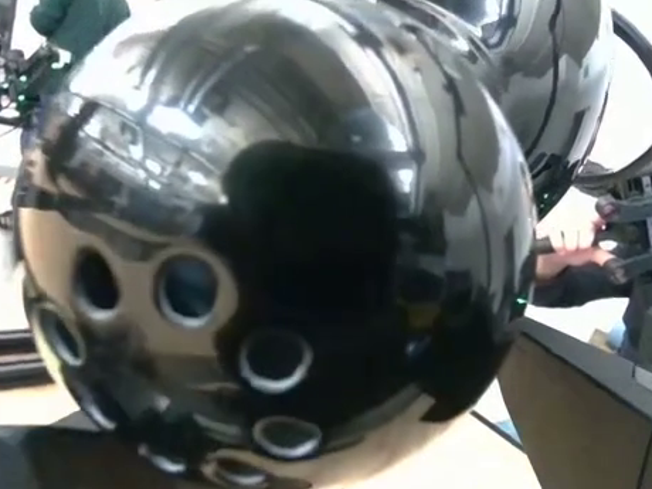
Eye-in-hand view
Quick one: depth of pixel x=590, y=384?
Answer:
6.8 cm
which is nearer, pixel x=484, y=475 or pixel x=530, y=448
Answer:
Pixel x=530, y=448
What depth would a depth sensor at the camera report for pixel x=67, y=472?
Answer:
4.0 cm
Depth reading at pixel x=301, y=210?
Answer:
5.0 cm
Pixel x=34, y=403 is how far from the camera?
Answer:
40.5 cm
